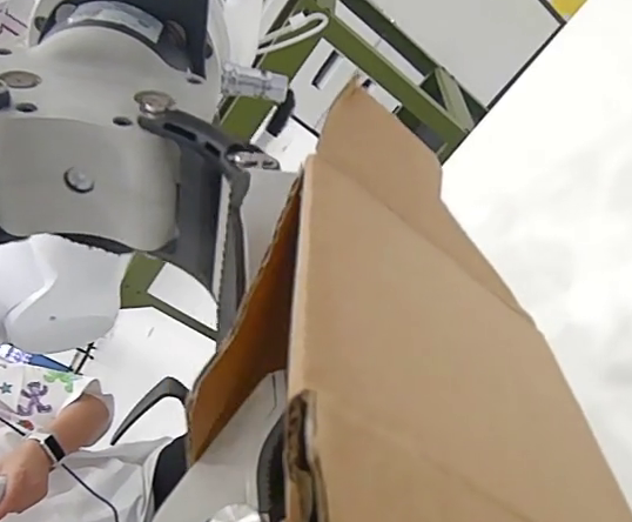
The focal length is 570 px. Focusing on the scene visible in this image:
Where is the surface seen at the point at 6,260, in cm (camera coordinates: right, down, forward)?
(-24.5, -0.1, 44.1)

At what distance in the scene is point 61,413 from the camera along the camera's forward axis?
2.905 ft

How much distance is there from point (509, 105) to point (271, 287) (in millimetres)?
462

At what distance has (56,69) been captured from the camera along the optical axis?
7.00 inches

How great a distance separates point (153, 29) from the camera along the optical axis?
8.06 inches

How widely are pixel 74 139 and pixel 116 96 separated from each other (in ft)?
0.068

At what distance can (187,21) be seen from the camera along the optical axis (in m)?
0.216

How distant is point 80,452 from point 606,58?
907 mm

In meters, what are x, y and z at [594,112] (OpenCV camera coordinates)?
(0.194, -0.105, 0.413)

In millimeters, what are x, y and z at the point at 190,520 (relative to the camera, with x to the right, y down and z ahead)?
(-21, 40, 83)

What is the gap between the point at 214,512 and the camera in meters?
0.083

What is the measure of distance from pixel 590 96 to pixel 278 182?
0.364 m

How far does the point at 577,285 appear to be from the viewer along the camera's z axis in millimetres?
340

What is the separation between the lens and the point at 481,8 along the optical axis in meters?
1.455

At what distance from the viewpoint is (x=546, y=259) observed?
37.5cm

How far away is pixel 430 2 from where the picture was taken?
4.790 ft
